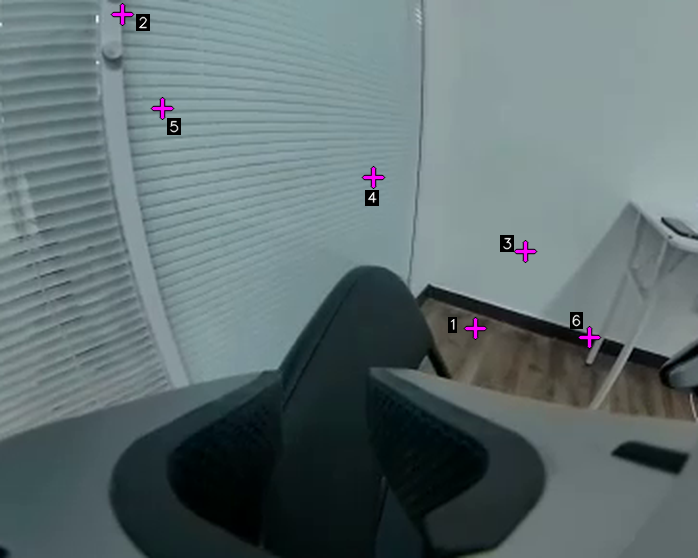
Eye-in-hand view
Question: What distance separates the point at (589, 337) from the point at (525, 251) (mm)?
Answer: 585 millimeters.

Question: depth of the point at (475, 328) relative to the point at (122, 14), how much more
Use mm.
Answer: 1255 millimeters.

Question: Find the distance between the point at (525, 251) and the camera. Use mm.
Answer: 1271 millimeters.

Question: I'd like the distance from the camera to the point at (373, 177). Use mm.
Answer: 952 millimeters.

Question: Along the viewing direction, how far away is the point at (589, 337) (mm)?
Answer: 1271 millimeters.

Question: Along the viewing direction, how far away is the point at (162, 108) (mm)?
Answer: 378 millimeters.

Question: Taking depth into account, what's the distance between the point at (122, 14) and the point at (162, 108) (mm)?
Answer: 173 millimeters.

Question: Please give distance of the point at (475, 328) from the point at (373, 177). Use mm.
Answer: 1021 millimeters.

